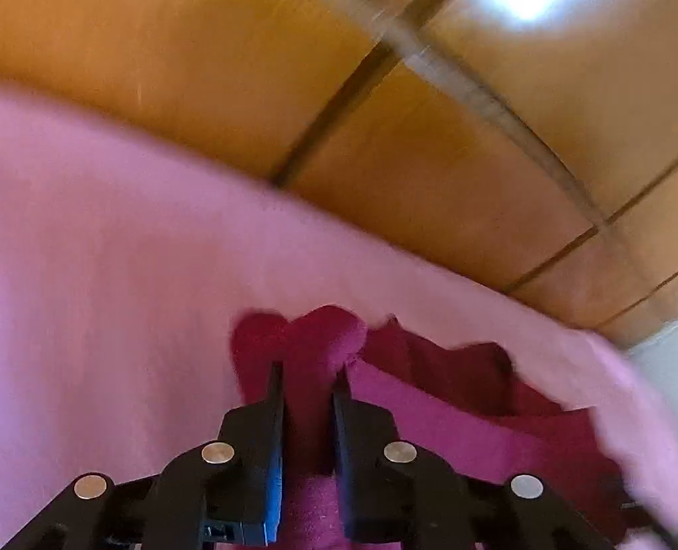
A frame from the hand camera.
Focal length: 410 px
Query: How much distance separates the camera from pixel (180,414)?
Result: That's 166 millimeters.
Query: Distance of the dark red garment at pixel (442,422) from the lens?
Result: The camera is 206 millimeters from the dark red garment at pixel (442,422).
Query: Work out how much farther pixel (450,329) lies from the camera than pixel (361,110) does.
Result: Pixel (450,329) is 60 millimeters farther back.
